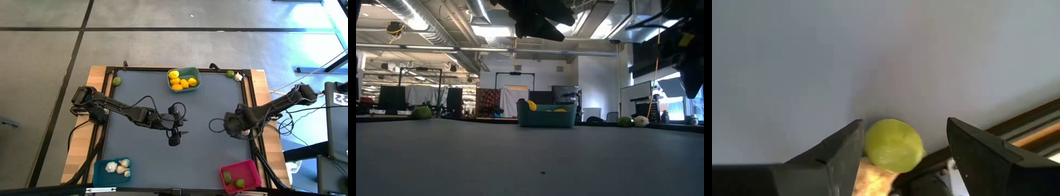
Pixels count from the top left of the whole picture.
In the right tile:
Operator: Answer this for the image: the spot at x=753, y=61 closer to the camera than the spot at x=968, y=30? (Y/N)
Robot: Y.
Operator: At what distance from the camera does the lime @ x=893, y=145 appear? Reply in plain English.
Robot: Approximately 165 millimeters.
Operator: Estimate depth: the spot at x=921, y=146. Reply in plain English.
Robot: That's 174 millimeters.
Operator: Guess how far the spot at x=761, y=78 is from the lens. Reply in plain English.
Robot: Estimated at 151 millimeters.
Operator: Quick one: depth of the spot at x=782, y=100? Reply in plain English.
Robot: Around 161 millimeters.
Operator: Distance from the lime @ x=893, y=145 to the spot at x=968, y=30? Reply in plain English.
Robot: About 141 millimeters, straight-line.
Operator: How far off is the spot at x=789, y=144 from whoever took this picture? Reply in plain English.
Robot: I'd say 175 millimeters.
